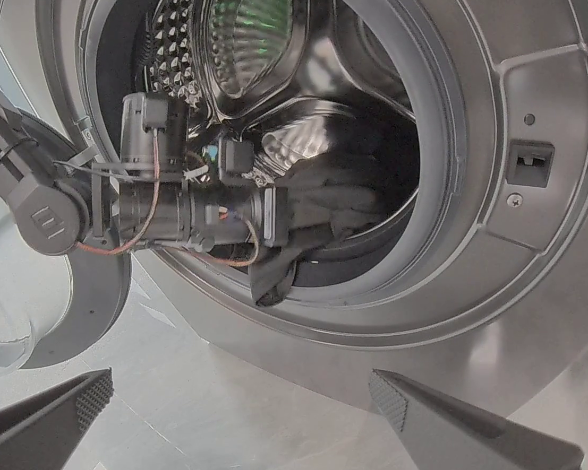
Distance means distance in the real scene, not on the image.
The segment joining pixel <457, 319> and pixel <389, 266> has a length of 0.071 meters.
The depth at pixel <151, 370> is 0.577 meters.
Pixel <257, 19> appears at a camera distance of 0.366 meters.
